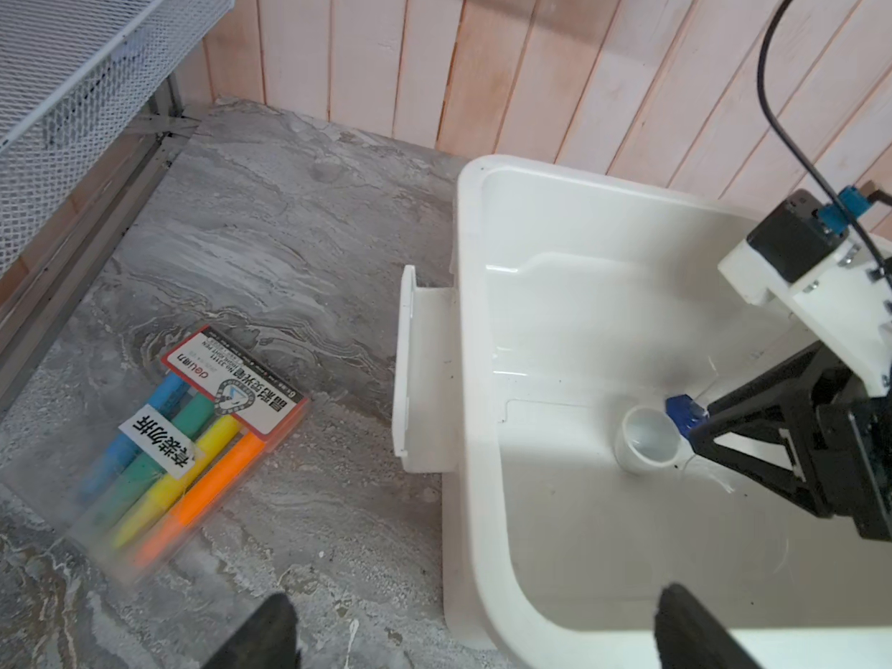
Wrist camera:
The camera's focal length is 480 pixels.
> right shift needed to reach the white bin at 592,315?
Yep.
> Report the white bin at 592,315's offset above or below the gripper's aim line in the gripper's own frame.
Down: 6.0 cm.
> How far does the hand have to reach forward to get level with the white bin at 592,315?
27.0 cm.
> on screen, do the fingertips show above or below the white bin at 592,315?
Below.
